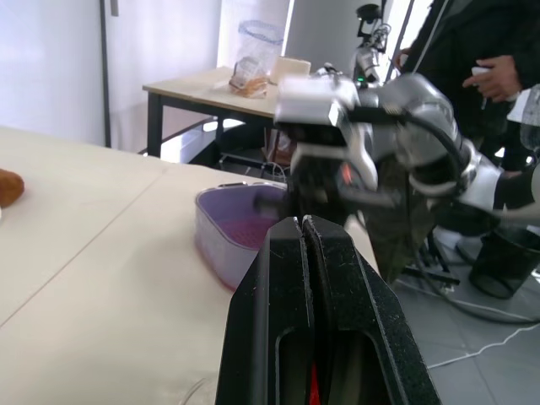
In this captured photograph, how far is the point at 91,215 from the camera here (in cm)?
47.3

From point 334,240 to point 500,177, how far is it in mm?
362

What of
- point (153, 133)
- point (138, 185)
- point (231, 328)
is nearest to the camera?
point (231, 328)

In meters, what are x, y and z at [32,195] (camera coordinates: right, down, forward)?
(-0.357, -0.010, 0.489)

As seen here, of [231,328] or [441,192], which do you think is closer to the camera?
[231,328]

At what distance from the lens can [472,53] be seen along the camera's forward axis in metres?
0.90

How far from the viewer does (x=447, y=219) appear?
0.39 meters

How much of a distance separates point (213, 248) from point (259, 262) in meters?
0.32

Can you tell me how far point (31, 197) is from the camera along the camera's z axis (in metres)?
0.48

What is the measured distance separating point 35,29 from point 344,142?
1013mm

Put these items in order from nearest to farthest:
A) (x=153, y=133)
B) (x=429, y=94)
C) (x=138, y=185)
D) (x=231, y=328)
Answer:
(x=231, y=328) < (x=429, y=94) < (x=138, y=185) < (x=153, y=133)

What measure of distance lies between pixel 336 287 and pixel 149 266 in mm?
381

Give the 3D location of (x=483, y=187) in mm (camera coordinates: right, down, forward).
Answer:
(230, -16, 355)

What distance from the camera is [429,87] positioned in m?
0.31

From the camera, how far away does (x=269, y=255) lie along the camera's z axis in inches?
2.77

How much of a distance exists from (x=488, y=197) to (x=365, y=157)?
0.20m

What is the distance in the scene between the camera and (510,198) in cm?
33.8

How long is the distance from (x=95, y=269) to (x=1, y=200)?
18.2 centimetres

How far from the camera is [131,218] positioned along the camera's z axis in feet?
1.58

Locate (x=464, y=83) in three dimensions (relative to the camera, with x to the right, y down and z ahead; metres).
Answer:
(0.538, -0.332, 0.914)

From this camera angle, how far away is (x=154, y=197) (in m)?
0.55

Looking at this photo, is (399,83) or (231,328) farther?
(399,83)

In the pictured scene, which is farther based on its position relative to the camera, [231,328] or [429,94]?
[429,94]
